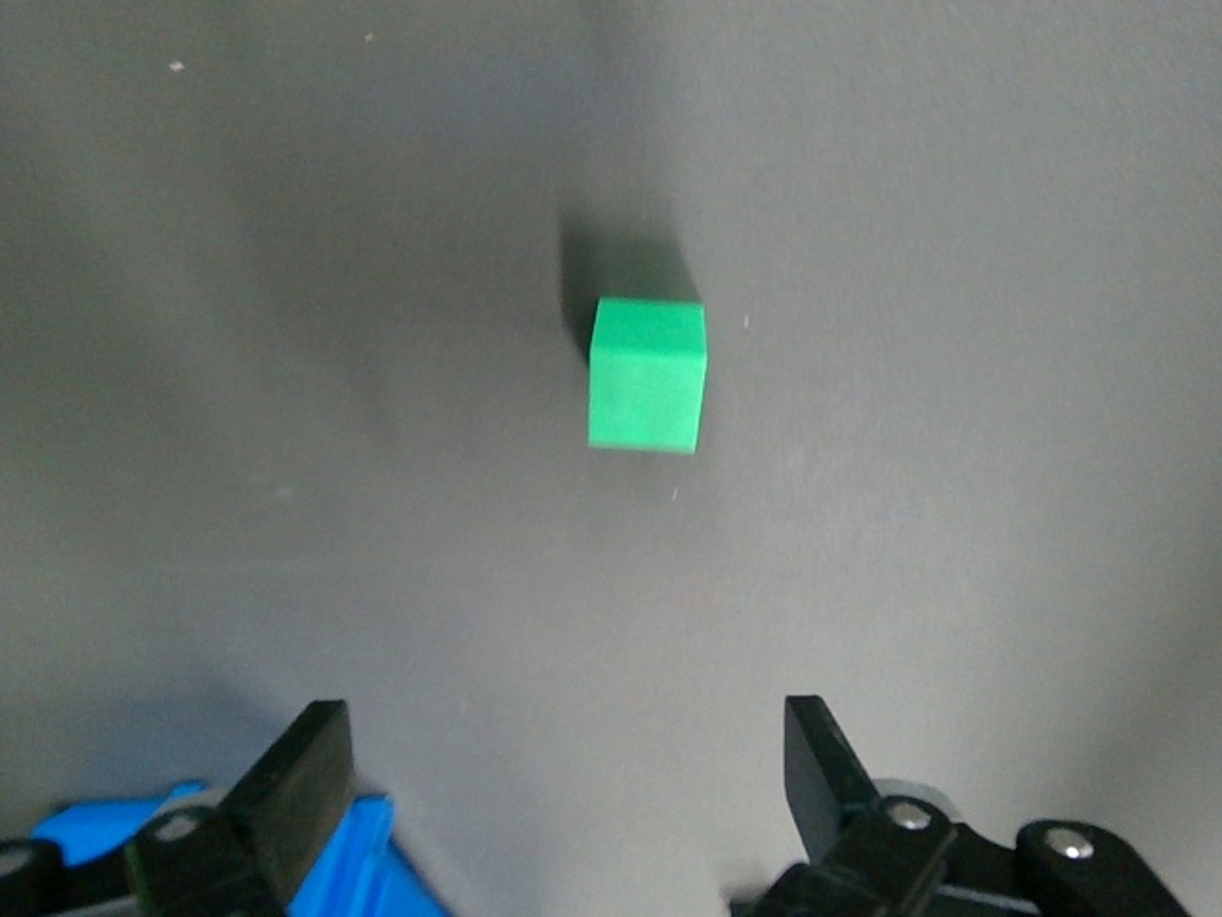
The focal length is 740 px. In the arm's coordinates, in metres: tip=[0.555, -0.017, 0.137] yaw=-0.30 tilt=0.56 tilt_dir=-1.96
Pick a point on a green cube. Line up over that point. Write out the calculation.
Green cube: pixel (646, 348)
Going straight down, the gripper lands at: (605, 407)
Offset right in the picture ≈ 0.015 m
Offset up in the picture ≈ 0.040 m
Picture right, in the arm's axes = (cos(yaw), sin(yaw)) = (cos(-0.30), sin(-0.30)) = (0.955, -0.296)
Picture up, in the arm's axes = (-sin(yaw), cos(yaw)) = (0.296, 0.955)
Move = offset right * picture right + offset up * picture up = 0.015 * (0.955, -0.296) + 0.040 * (0.296, 0.955) = (0.026, 0.034) m
Goal = tip + move = (0.555, -0.017) + (0.026, 0.034) = (0.581, 0.017) m
Length of the move = sqrt(0.026^2 + 0.034^2) = 0.043 m
Lined up before moving (within 0.02 m)? 0.043 >= 0.02, so no
